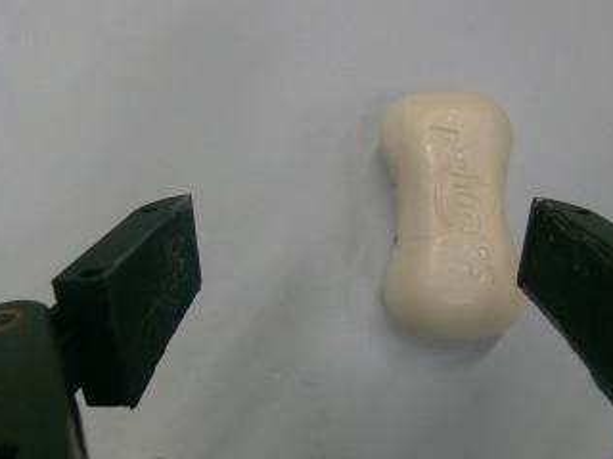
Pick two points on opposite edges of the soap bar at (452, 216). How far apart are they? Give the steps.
Real size ≈ 9.1 cm
Opposite edges: (450, 92), (455, 338)
Size in the image = √((455 - 450)² + (338 - 92)²) = 246 px
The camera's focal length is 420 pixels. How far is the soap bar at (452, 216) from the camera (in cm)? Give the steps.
Distance from the camera = focal length × real size / size in the image = 420 × 9.1 / 246 = 15.5 cm
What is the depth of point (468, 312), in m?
0.140
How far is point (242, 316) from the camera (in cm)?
16.6
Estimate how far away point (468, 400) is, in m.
0.163
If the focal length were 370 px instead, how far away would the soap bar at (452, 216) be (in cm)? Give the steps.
Distance from the camera = focal length × real size / size in the image = 370 × 9.1 / 246 = 13.7 cm
